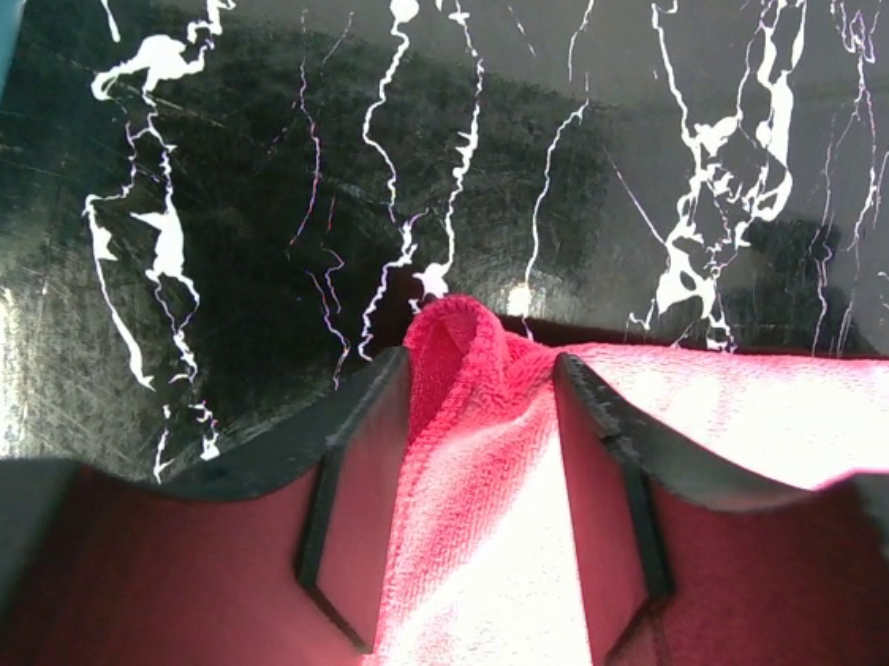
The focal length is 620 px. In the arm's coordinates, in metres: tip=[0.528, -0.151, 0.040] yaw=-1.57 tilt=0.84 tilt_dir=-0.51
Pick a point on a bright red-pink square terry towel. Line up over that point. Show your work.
Bright red-pink square terry towel: pixel (481, 578)
Going straight down, the gripper lands at: (481, 372)
Gap right in the image ≈ 0.009 m
Gap up in the image ≈ -0.068 m
Image right, in the arm's axes = (cos(yaw), sin(yaw)) = (cos(-1.57), sin(-1.57)) = (0.001, -1.000)
Image up, in the arm's axes = (-sin(yaw), cos(yaw)) = (1.000, 0.001)
Move = gap right × image right + gap up × image up = 0.009 × (0.001, -1.000) + (-0.068) × (1.000, 0.001) = (-0.068, -0.009) m
New position = tip + move = (0.528, -0.151) + (-0.068, -0.009) = (0.460, -0.160) m
Length of the move = √((-0.068)² + (-0.009)²) = 0.069 m
Lined up before the move (within 0.02 m)? 0.069 ≥ 0.02, so no
